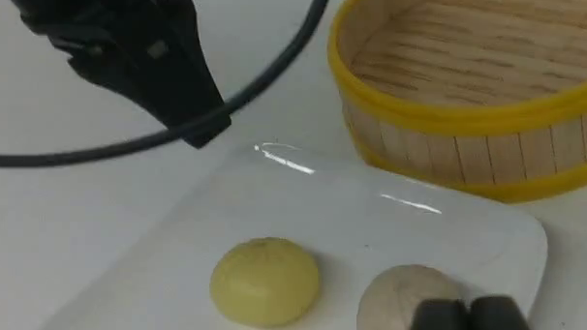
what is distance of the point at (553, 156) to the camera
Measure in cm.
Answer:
46.6
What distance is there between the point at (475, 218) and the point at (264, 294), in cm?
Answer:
12.2
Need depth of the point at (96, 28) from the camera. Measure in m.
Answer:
0.378
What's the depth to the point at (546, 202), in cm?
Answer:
48.0
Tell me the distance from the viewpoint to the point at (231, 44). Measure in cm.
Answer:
71.2
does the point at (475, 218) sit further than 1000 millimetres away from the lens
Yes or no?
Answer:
no
